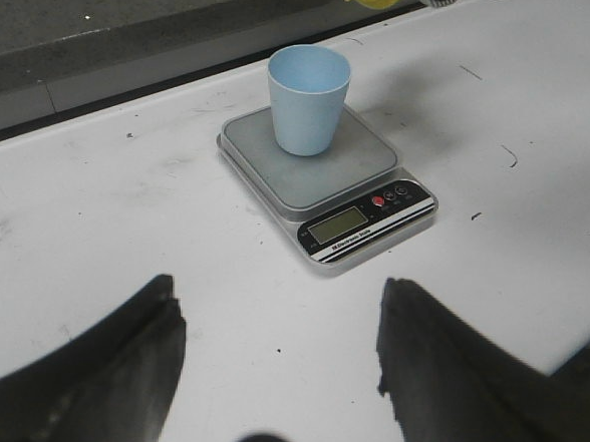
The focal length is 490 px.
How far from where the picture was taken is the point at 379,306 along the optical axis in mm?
414

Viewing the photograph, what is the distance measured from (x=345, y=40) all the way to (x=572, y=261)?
1.354ft

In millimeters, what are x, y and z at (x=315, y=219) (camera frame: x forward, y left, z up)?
(443, -18, 1)

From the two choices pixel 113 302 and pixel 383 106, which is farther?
pixel 383 106

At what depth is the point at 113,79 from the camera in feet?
1.799

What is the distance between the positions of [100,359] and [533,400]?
2.39 inches

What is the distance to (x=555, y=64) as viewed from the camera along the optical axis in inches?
26.77

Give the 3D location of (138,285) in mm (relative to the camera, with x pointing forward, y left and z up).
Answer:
(413, 130, -53)

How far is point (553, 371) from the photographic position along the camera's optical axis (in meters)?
0.391

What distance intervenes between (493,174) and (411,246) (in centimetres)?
14.4

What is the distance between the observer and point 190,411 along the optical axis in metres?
0.351

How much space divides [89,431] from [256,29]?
61.3 centimetres

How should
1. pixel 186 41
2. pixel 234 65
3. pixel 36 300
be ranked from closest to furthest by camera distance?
pixel 36 300
pixel 186 41
pixel 234 65

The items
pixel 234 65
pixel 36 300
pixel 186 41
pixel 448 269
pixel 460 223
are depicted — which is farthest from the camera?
pixel 234 65

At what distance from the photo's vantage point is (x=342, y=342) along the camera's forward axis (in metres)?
0.391

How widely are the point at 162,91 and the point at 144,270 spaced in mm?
263

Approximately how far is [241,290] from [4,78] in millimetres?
312

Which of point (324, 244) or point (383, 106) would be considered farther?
point (383, 106)

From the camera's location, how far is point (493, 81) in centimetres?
64.4

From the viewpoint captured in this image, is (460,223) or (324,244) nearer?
(324,244)

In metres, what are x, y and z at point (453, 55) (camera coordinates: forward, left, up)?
(0.680, -0.217, 0.228)

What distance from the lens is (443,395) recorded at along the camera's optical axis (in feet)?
0.273

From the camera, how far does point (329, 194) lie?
446mm
